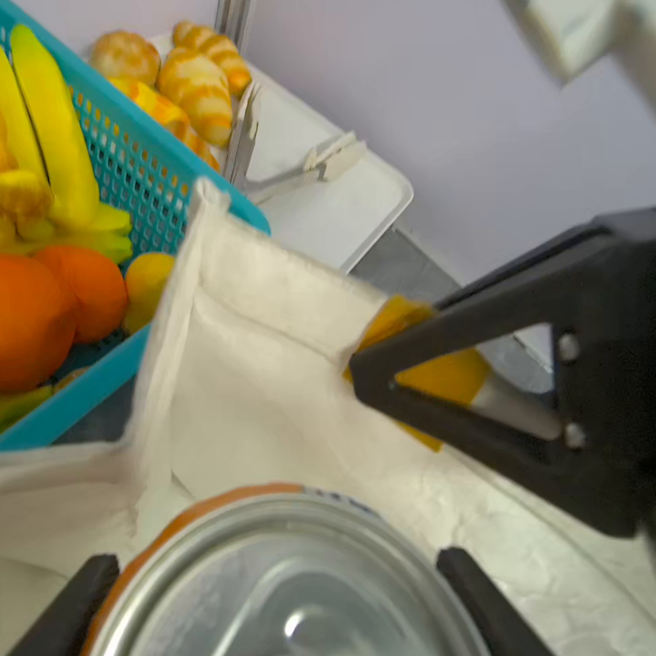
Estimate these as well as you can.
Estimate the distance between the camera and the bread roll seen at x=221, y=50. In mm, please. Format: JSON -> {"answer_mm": 562}
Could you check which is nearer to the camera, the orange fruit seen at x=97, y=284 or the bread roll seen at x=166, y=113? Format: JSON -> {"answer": "orange fruit"}
